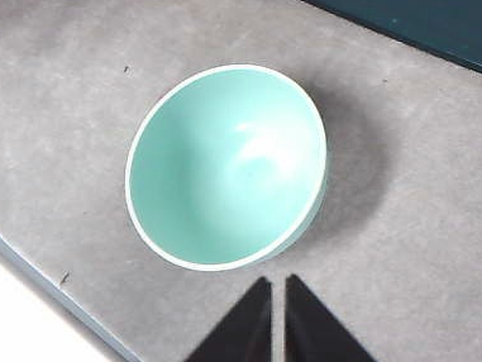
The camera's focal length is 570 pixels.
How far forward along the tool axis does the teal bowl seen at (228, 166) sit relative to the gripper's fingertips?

23.4 centimetres

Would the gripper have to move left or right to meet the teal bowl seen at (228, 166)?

left

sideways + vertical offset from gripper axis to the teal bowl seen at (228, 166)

3.1 centimetres to the left; 6.5 centimetres down

